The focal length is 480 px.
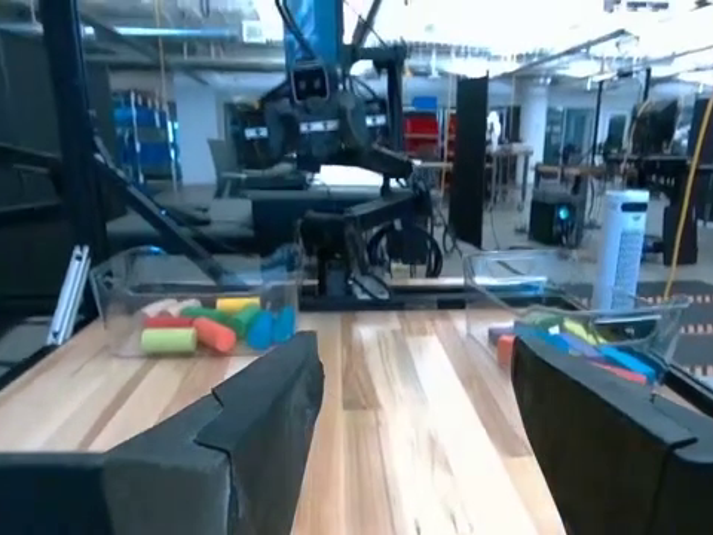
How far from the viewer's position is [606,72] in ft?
17.285

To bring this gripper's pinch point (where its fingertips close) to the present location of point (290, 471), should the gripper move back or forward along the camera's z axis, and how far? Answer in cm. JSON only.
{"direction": "back", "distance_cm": 2.3}

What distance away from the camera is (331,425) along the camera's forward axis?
45.6 cm

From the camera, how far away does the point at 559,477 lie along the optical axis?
0.082 metres

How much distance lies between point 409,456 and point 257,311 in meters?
0.279

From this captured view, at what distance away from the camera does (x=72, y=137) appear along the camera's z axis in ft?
2.181

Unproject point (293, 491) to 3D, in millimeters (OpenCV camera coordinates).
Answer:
(-11, 41, 88)

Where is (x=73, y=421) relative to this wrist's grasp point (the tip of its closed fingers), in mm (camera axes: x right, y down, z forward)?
(-283, 126, 355)

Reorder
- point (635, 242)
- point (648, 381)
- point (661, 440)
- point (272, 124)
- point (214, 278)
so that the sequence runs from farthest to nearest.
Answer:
1. point (635, 242)
2. point (214, 278)
3. point (272, 124)
4. point (648, 381)
5. point (661, 440)

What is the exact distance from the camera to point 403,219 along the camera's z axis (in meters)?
0.909

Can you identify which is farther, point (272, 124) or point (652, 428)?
point (272, 124)

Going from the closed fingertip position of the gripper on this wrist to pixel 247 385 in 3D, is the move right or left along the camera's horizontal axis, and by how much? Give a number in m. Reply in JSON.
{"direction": "left", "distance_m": 0.033}

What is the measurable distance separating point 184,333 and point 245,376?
21.77 inches

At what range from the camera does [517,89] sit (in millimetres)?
5364

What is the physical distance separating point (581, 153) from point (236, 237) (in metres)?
5.366

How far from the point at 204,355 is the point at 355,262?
0.882 ft

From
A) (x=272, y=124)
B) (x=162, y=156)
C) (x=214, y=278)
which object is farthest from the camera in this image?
(x=162, y=156)

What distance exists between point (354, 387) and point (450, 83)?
5.292 meters

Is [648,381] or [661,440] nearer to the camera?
[661,440]

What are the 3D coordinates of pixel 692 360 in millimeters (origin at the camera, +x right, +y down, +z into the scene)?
(1930, 533, 2647)

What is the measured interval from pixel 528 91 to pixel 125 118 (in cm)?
428.7

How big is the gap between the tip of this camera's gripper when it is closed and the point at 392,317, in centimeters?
63.3

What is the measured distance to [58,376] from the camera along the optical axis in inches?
21.82

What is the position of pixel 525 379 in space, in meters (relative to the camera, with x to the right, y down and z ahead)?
(0.035, 0.023, 0.097)

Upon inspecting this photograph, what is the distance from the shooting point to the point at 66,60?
638mm

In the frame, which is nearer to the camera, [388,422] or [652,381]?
[388,422]

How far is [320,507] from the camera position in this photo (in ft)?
1.151
